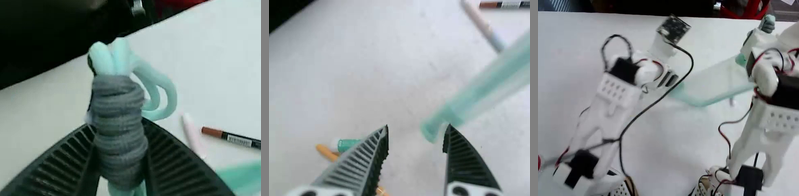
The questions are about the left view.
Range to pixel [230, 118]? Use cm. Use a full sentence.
Pixel [230, 118] appears at a camera distance of 38.1 cm.

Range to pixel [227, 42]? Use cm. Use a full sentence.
Pixel [227, 42] appears at a camera distance of 42.3 cm.

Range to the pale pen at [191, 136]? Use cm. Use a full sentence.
The pale pen at [191, 136] appears at a camera distance of 38.6 cm.

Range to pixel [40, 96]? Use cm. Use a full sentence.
Pixel [40, 96] appears at a camera distance of 47.6 cm.

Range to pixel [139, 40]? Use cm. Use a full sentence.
Pixel [139, 40] appears at a camera distance of 46.6 cm.

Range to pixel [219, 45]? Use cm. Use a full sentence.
Pixel [219, 45] appears at a camera distance of 42.5 cm.

